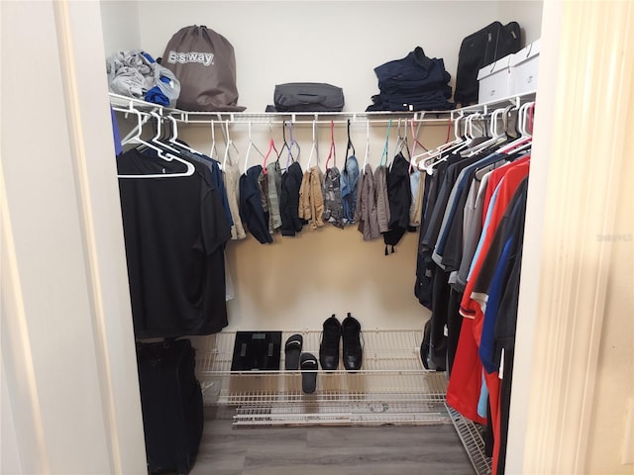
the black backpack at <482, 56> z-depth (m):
1.98
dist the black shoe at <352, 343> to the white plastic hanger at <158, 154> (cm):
119
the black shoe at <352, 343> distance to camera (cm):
223
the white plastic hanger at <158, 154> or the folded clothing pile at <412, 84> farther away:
folded clothing pile
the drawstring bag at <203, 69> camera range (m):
1.99
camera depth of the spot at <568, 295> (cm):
79
